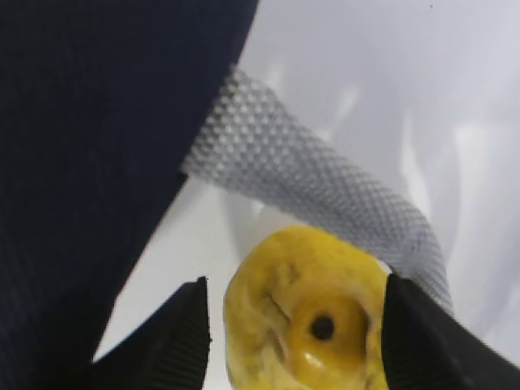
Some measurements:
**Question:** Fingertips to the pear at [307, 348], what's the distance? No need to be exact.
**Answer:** 1 cm

